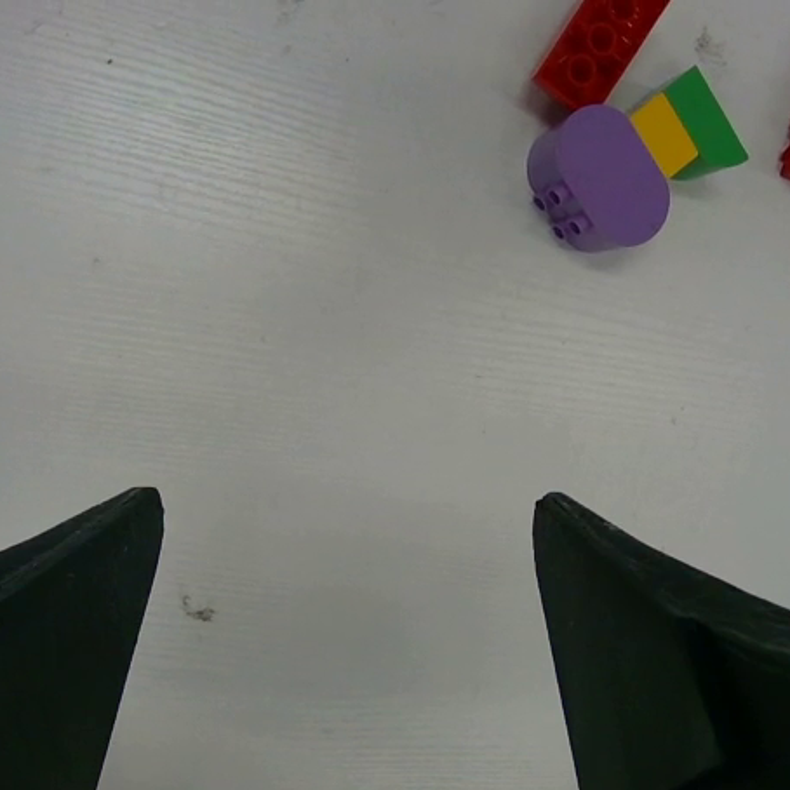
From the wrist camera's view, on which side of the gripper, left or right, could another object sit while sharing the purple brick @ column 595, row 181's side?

right

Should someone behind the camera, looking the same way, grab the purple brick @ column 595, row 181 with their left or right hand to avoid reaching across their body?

right

